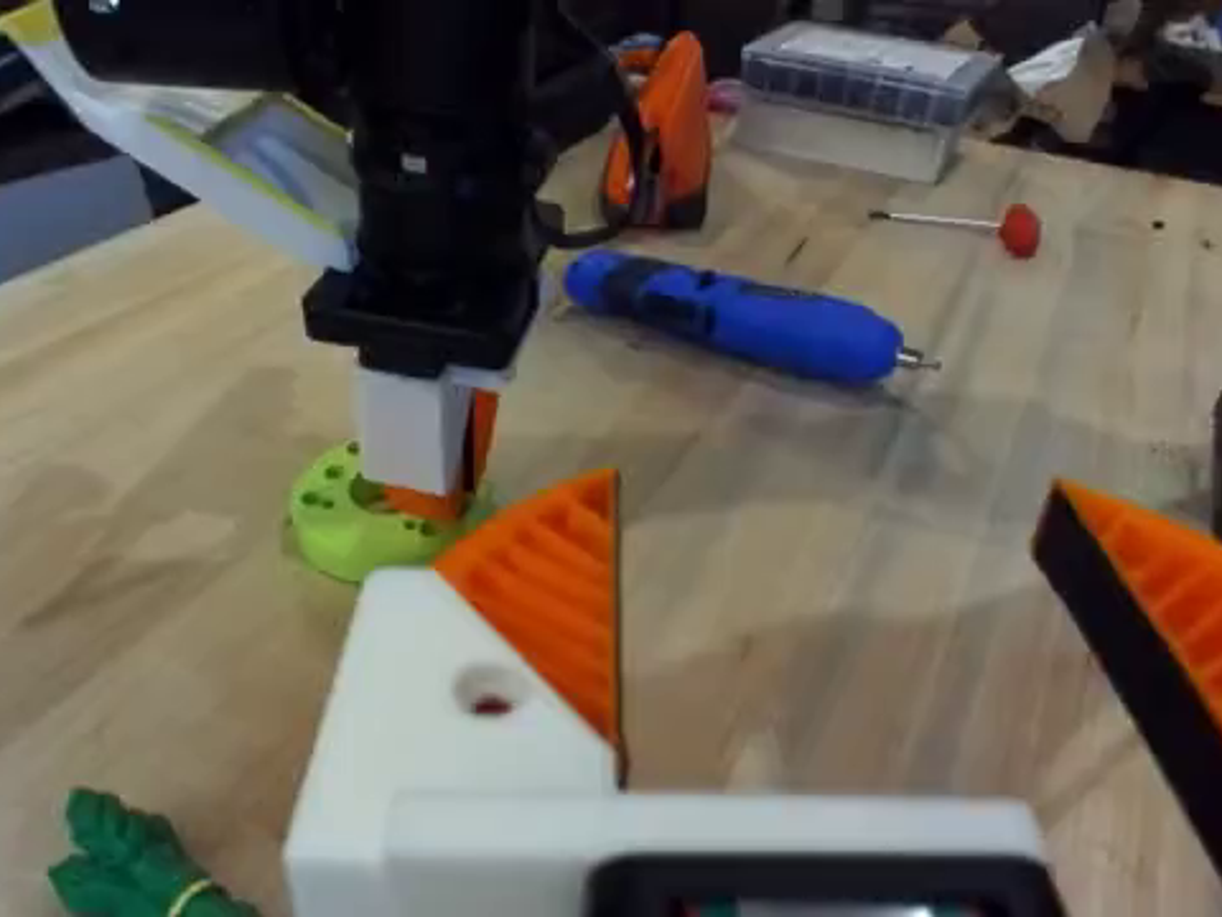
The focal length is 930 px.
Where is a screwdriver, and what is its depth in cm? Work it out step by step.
Pixel: (734, 312)
Endpoints: (564, 282), (920, 359)
Size in the image = sqrt((920 - 564)^2 + (359 - 282)^2) = 364 px
Real size ≈ 21.6 cm
Distance = focal length * real size / size in the image = 930 * 21.6 / 364 = 55.2 cm
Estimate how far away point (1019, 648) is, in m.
0.38
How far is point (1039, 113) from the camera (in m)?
1.26
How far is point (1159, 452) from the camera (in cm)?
49.6
